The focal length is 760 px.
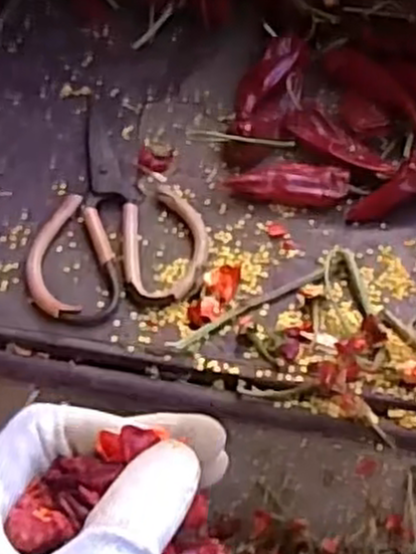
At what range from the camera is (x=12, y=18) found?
2.096ft

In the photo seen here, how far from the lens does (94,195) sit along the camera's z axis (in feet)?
1.71

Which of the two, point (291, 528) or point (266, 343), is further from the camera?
point (291, 528)

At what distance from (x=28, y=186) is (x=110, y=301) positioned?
119mm

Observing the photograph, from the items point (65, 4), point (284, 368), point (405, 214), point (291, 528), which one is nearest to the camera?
point (284, 368)

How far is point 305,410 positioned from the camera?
1.416 feet

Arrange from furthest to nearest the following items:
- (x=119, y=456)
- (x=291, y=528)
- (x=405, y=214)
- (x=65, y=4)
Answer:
(x=291, y=528), (x=65, y=4), (x=405, y=214), (x=119, y=456)

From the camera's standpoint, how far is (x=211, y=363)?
444 mm

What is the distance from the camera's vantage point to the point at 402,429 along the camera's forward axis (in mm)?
419

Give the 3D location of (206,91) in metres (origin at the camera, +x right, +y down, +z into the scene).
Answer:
(-0.001, -0.141, 0.572)

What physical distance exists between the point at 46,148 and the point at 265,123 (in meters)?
0.16

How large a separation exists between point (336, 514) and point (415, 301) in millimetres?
412

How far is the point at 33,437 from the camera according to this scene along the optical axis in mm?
269

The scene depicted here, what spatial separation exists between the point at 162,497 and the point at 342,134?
0.33m

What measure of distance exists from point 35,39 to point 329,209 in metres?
0.30

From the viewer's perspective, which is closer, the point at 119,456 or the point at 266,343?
the point at 119,456

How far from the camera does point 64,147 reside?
556 millimetres

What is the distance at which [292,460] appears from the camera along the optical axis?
83.5cm

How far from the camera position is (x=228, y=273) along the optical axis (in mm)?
473

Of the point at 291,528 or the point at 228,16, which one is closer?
the point at 228,16

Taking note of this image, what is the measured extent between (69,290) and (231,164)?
138 mm

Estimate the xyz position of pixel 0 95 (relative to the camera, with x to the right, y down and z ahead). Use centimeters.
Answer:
(-15.9, -14.1, 59.3)

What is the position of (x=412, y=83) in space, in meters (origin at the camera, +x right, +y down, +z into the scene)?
(0.145, -0.137, 0.518)
